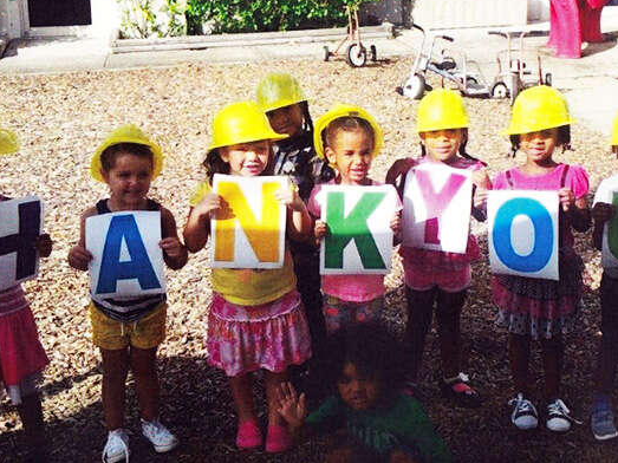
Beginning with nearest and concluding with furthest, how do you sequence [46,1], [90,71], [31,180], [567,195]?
[567,195], [31,180], [90,71], [46,1]

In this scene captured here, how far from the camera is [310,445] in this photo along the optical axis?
432 centimetres

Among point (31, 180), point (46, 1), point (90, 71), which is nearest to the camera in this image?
point (31, 180)

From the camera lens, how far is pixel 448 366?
15.2ft

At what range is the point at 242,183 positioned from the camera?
157 inches

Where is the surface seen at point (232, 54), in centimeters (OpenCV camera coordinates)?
(-94, -217, 1371)

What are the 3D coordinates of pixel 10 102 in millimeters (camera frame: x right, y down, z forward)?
(-2945, -1284, 11240)

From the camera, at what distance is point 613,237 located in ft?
13.4

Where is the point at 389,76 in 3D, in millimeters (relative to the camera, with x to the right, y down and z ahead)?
(869, -1681, 11988)

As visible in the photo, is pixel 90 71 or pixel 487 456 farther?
pixel 90 71

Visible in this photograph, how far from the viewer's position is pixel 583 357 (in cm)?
504

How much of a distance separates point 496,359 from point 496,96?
605cm

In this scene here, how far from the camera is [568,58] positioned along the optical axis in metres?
13.1

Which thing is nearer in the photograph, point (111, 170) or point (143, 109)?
point (111, 170)

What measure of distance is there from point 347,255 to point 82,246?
94cm

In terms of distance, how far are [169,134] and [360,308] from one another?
19.0ft

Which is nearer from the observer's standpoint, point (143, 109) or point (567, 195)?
point (567, 195)

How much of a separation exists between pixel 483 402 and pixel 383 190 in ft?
3.71

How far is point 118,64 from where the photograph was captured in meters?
13.3

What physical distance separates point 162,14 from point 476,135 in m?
7.07

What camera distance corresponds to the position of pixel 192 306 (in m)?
5.82

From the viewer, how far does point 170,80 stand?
1215cm

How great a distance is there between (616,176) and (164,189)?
443 cm
